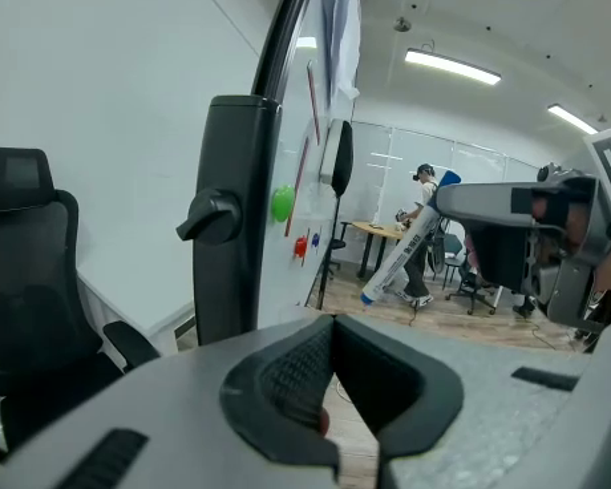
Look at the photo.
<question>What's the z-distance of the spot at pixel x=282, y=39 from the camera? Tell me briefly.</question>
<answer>Around 8.3 centimeters.</answer>
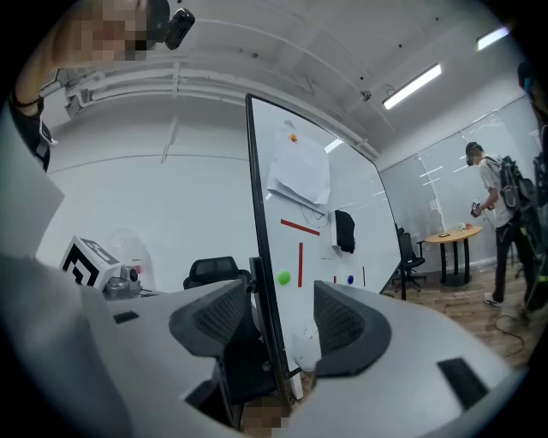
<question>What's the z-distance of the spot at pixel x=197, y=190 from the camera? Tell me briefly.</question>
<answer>Around 109.3 centimeters.</answer>
